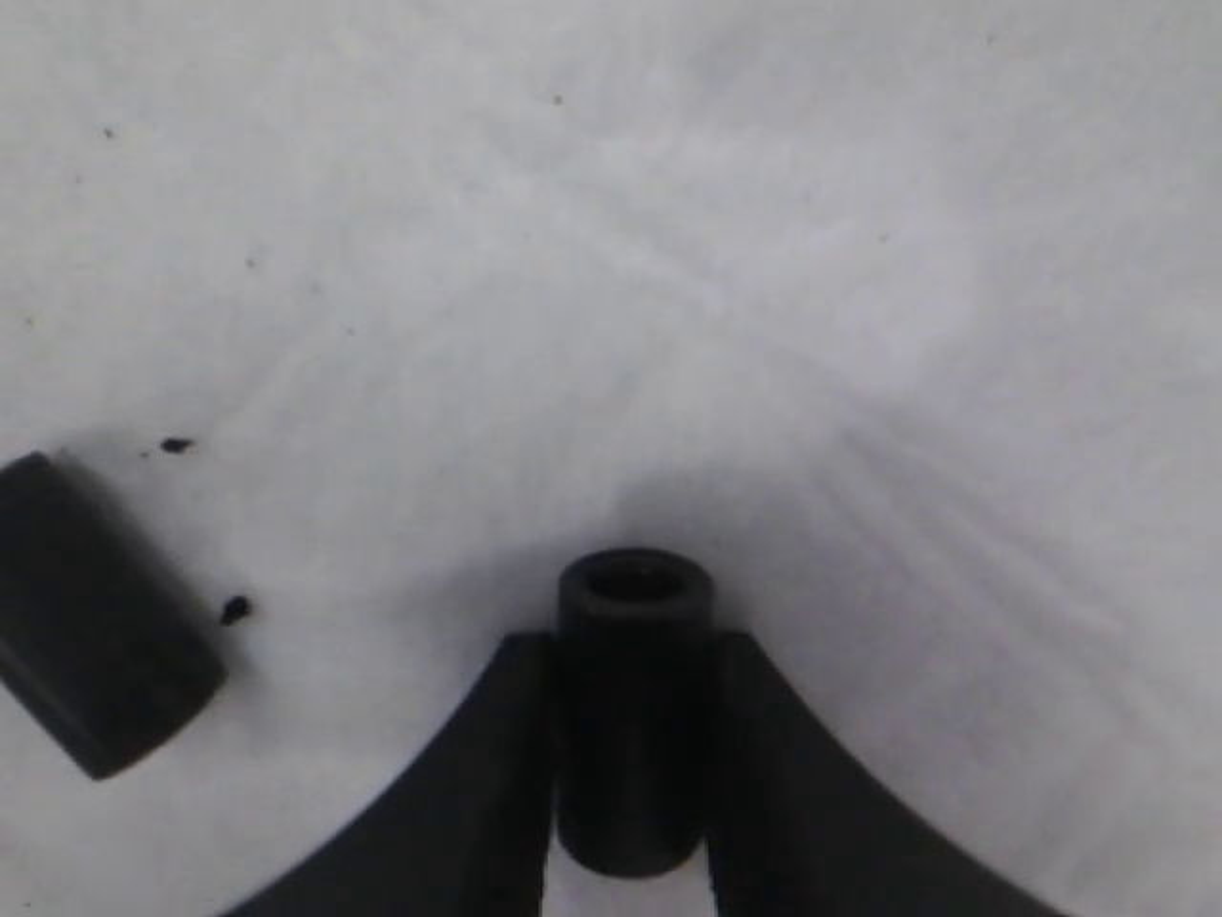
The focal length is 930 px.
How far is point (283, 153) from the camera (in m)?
0.097
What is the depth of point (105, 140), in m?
0.096
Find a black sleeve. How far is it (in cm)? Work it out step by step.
Pixel: (632, 717)
Edges: (635, 549), (635, 877)
Size in the image = 877 - 549 = 328 px
Actual size ≈ 3.6 cm
Depth = focal length * actual size / size in the image = 930 * 3.6 / 328 = 10.2 cm
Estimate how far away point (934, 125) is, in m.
0.098
